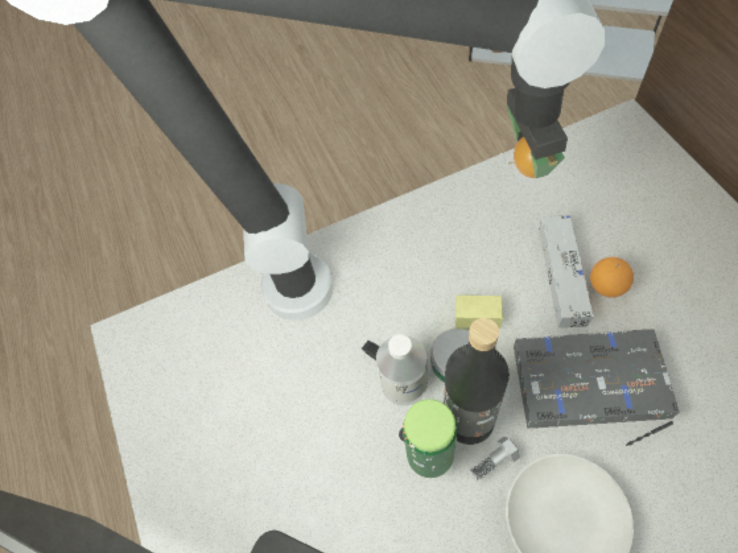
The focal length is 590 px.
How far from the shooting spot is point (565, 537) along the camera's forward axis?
2.518 feet

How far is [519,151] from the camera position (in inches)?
30.56

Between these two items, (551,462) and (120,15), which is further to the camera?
(551,462)

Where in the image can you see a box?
[593, 379]

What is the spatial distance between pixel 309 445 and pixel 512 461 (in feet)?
0.954

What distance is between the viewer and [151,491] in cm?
85.6

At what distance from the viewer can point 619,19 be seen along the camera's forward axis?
2.210 m

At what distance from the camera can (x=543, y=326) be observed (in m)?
0.927

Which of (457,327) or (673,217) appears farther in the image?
(673,217)

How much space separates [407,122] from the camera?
80.33 inches

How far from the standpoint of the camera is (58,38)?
2444mm

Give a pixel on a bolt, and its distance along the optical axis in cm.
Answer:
(495,458), 80.7 cm

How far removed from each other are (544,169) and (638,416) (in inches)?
14.67

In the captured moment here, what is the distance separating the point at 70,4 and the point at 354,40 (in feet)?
6.345

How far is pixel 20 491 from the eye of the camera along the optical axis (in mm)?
1517

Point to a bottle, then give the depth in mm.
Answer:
[475,383], 667 mm

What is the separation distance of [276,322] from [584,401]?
48.9 centimetres

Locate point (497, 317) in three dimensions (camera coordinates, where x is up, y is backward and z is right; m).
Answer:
(-0.063, -0.900, 0.196)

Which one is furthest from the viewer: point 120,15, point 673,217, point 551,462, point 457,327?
point 673,217

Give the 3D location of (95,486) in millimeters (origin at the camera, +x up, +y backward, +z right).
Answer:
(-526, -1505, -684)
